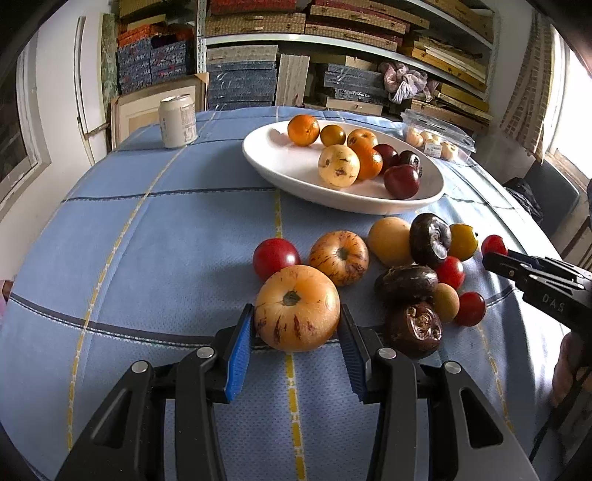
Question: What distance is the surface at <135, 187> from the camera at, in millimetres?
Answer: ~230mm.

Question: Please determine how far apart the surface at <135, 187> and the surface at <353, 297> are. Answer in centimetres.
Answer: ~28.3cm.

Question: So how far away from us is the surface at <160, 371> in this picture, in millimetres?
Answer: ~68mm.

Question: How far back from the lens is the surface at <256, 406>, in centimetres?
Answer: ~10.1cm.

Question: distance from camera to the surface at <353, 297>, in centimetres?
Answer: ~15.4cm.

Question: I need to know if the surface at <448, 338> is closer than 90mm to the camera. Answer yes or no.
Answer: No.

